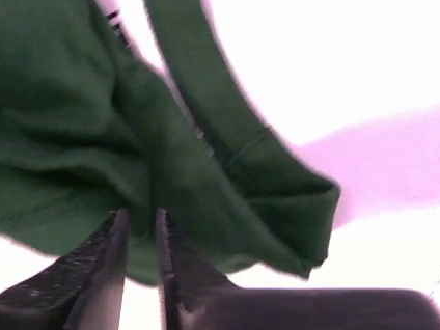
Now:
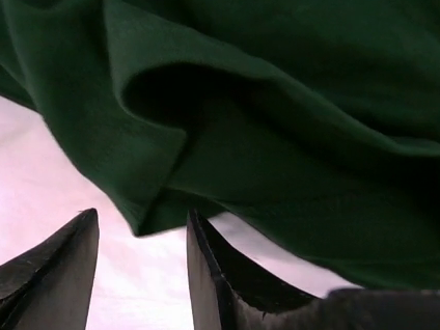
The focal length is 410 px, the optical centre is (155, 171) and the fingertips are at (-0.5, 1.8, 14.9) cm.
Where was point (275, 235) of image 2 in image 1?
[37, 243]
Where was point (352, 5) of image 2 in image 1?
[39, 46]
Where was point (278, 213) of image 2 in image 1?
[19, 223]
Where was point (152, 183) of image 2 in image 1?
out of view
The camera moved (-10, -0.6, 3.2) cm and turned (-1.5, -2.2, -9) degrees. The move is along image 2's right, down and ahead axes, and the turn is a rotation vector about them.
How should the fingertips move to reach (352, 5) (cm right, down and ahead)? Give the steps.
Match in image 1: (39, 46)
Lens distortion: small
With the camera's turn undone = (39, 46) rotated by (1.5, 2.2, 9) degrees = (77, 20)
Parallax in x = 77 - 352 = -275 px
Pixels from centre = 77 - 155 = -78 px
Depth = (focal length · move right - pixels from centre · move ahead) / parallax = (410 · (-10) - (-78) · 3.2) / (-275) = (-4100 - (-249.6)) / (-275) = -3850.4 / (-275) = 14.0 cm
Right of the camera = (x - centre x) · depth / focal length = (352 - 155) · 14.0 / 410 = 6.7 cm
Down from the camera = (y - centre y) · depth / focal length = (5 - 171) · 14.0 / 410 = -5.7 cm
Offset = (right, down, depth) - fingertips = (6.7, -5.7, 14.0) - (-0.5, 1.8, 14.9) = (7.2, -7.5, -0.9) cm
Between the fingers? no
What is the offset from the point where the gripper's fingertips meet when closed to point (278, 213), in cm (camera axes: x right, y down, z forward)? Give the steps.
Match in image 1: (19, 223)
Lens distortion: small
With the camera's turn undone = (19, 223) rotated by (1.5, 2.2, 9) degrees = (31, 191)
Parallax in x = 31 - 278 = -247 px
Pixels from centre = 31 - 155 = -124 px
Depth = (focal length · move right - pixels from centre · move ahead) / parallax = (410 · (-10) - (-124) · 3.2) / (-247) = (-4100 - (-396.8)) / (-247) = -3703.2 / (-247) = 15.0 cm
Right of the camera = (x - centre x) · depth / focal length = (278 - 155) · 15.0 / 410 = 4.5 cm
Down from the camera = (y - centre y) · depth / focal length = (213 - 171) · 15.0 / 410 = 1.5 cm
Offset = (right, down, depth) - fingertips = (4.5, 1.5, 15.0) - (-0.5, 1.8, 14.9) = (5.0, -0.3, 0.1) cm
Between the fingers? no
